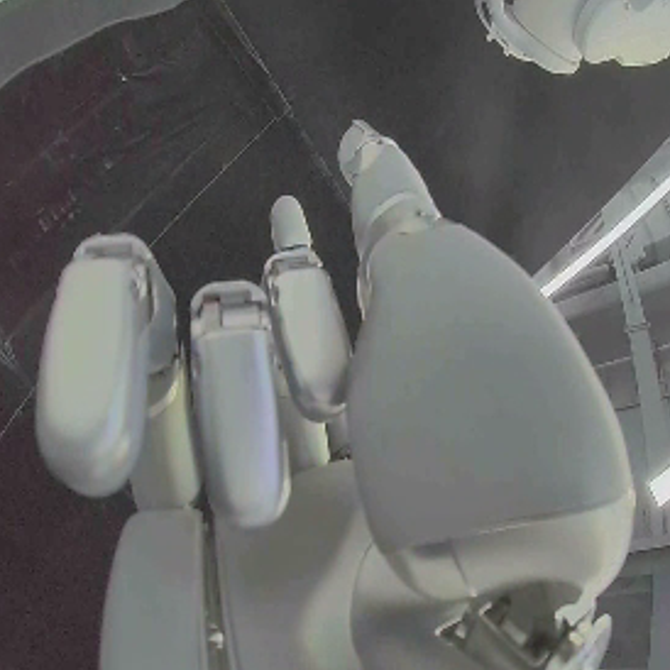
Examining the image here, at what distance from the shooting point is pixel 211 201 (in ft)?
2.506

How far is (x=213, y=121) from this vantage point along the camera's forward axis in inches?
29.61

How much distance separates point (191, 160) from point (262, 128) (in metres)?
0.217

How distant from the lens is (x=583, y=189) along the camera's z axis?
1012 millimetres

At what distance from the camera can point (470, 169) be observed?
39.81 inches

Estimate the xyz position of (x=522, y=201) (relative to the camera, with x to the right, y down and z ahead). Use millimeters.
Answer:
(704, -389, 1069)

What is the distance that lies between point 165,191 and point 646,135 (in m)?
1.716

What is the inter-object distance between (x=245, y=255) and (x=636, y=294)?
2883mm

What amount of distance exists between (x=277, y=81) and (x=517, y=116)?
2.595ft

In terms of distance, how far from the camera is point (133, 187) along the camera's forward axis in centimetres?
65.6

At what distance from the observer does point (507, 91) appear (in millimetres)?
834

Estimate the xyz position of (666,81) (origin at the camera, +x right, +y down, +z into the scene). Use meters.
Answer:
(1.305, -0.754, 0.700)

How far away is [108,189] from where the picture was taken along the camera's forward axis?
620 mm

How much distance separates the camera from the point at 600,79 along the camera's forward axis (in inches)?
29.76

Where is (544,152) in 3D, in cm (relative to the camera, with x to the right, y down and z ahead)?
(74.7, -50.8, 94.8)

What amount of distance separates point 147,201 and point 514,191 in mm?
1175

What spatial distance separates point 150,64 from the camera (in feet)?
2.030

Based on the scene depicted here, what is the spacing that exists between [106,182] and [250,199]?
35.8cm
